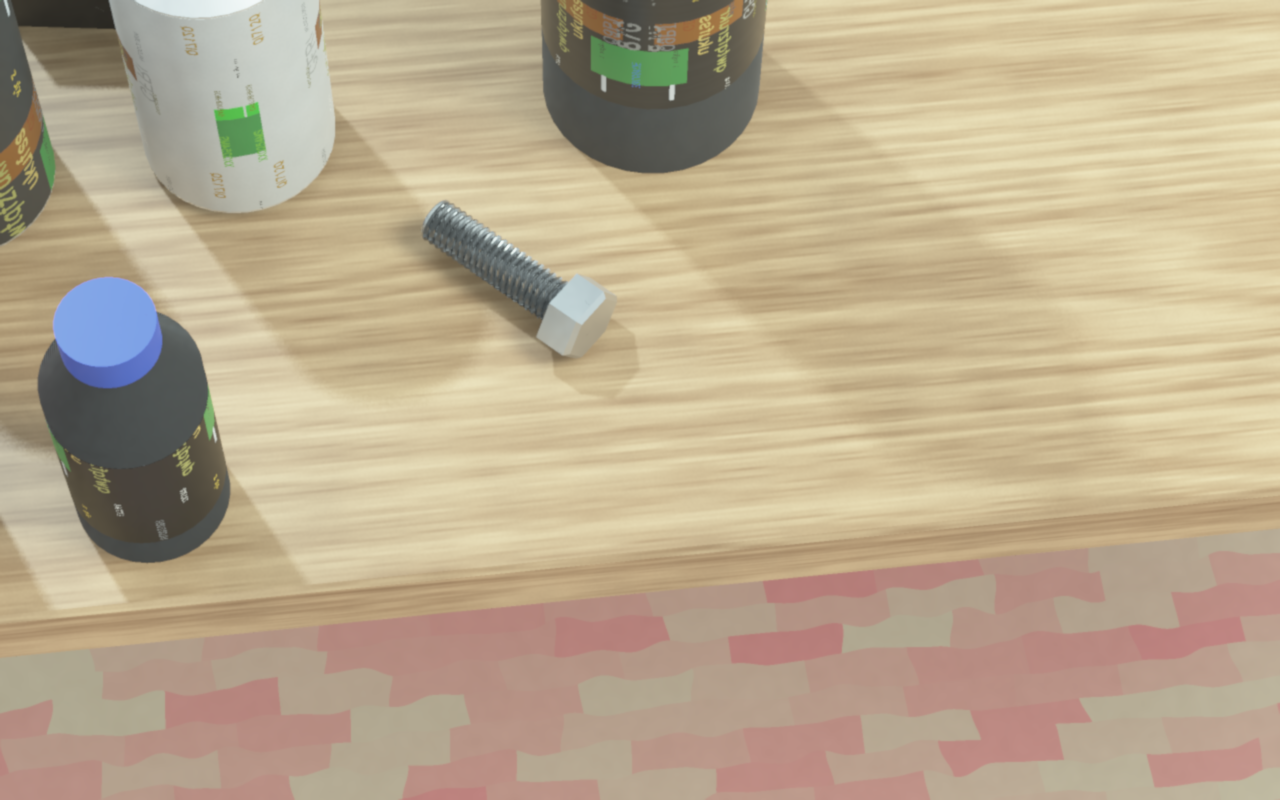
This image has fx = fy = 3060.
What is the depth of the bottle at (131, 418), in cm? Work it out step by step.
Actual size ≈ 4.9 cm
Edge pixels: (52, 439), (211, 399)
Apparent size = √((211 − 52)² + (439 − 399)²) = 164 px
Distance from the camera = focal length × actual size / apparent size = 3060 × 4.9 / 164 = 91.4 cm
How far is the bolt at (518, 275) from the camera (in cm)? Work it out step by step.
Actual size ≈ 7.1 cm
Edge pixels: (428, 214), (601, 333)
Apparent size = √((601 − 428)² + (333 − 214)²) = 210 px
Distance from the camera = focal length × actual size / apparent size = 3060 × 7.1 / 210 = 103.5 cm
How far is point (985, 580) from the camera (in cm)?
185.7
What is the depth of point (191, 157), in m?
1.012
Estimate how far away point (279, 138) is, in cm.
100.9
